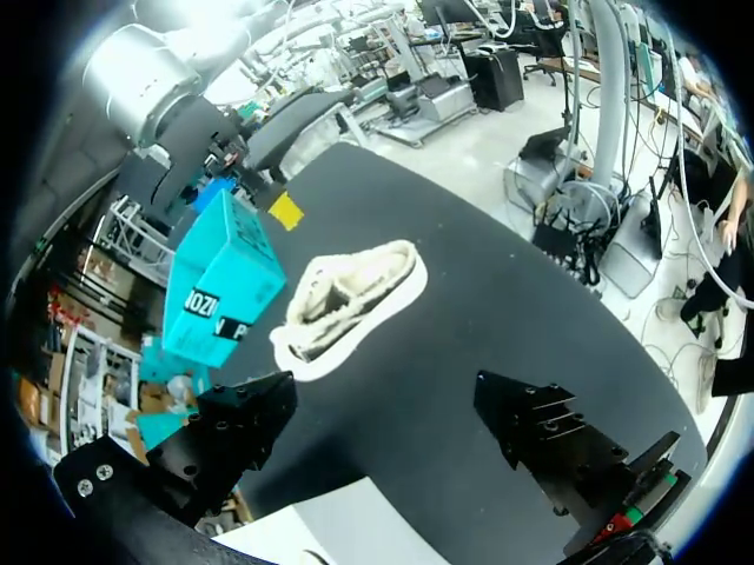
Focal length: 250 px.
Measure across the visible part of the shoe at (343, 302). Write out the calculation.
Actual size ≈ 12.5 cm
Edge pixels: (310, 264), (369, 332)
Apparent size = √((369 - 310)² + (332 - 264)²) = 90 px
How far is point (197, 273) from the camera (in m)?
0.64
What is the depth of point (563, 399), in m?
0.06
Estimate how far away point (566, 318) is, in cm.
24.3
